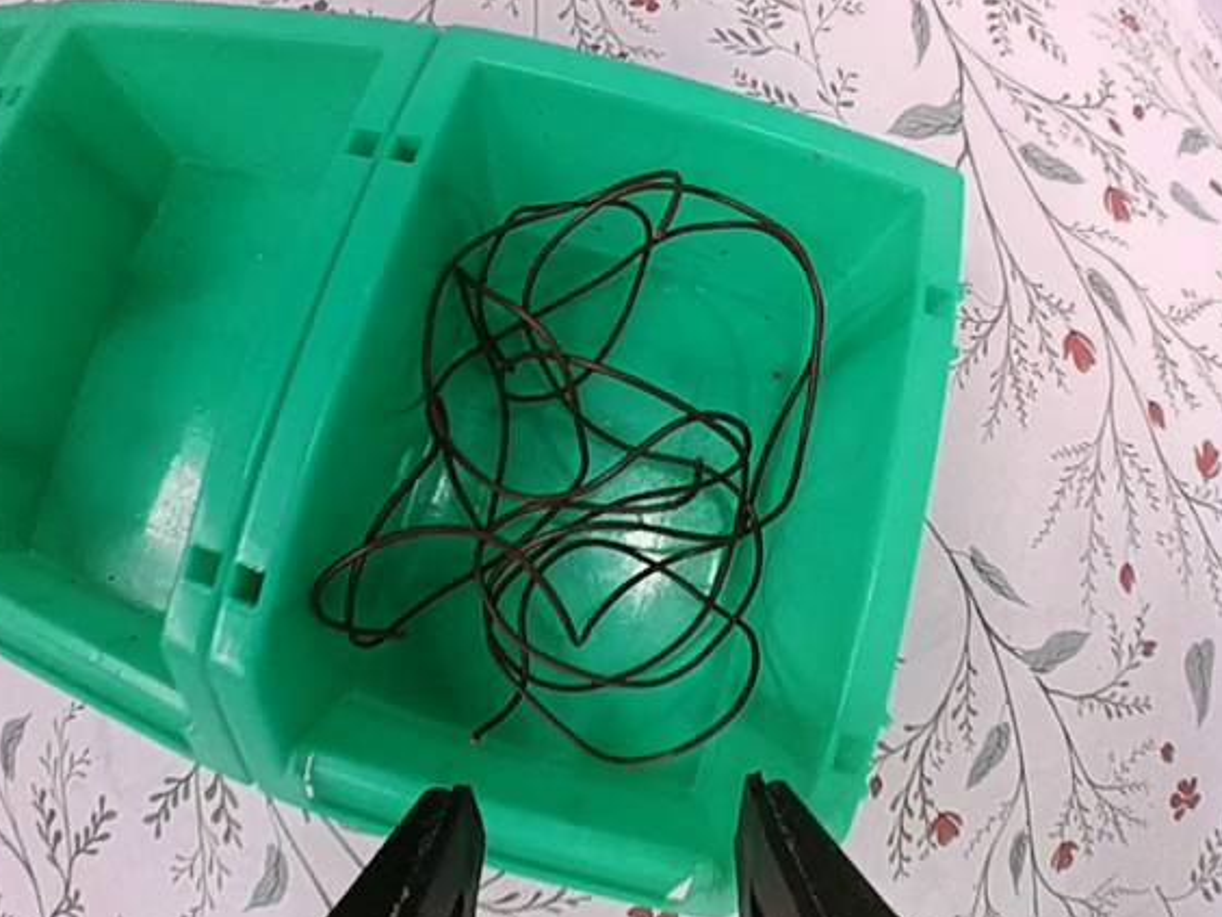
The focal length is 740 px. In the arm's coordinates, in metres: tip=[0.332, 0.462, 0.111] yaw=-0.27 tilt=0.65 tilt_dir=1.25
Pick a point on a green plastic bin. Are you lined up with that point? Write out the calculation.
Green plastic bin: pixel (512, 120)
Where the gripper would land if lowered straight down: (589, 708)
Error right in the image ≈ -0.016 m
Error up in the image ≈ 0.136 m
Image right, in the arm's axes = (cos(yaw), sin(yaw)) = (cos(-0.27), sin(-0.27)) = (0.964, -0.267)
Image up, in the arm's axes = (-sin(yaw), cos(yaw)) = (0.267, 0.964)
Move = error right × image right + error up × image up = -0.016 × (0.964, -0.267) + 0.136 × (0.267, 0.964) = (0.021, 0.135) m
Target = tip + move = (0.332, 0.462) + (0.021, 0.135) = (0.353, 0.597) m
Distance to move = √(0.021² + 0.135²) = 0.137 m
Lined up (within 0.02 m)? 0.137 ≥ 0.02, so no
